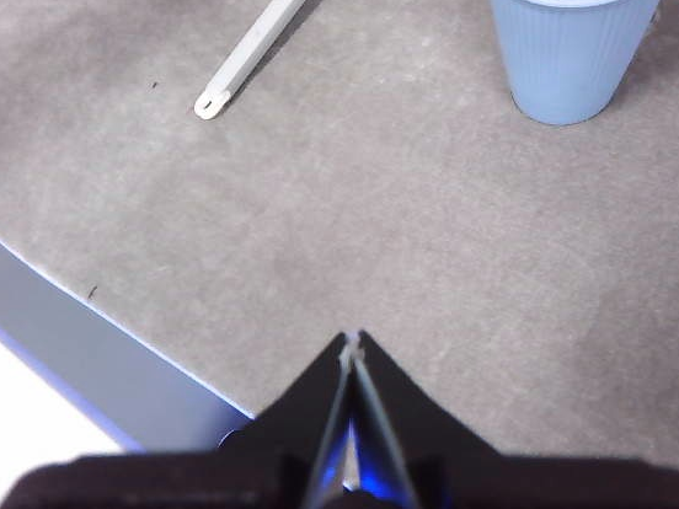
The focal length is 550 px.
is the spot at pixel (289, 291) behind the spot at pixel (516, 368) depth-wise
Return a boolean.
true
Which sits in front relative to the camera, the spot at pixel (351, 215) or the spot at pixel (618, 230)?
spot at pixel (618, 230)
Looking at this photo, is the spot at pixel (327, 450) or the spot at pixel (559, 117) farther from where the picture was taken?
spot at pixel (559, 117)
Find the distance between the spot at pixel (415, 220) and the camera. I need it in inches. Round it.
12
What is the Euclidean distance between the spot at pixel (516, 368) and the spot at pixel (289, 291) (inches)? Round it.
5
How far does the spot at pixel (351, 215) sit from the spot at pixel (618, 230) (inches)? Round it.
6
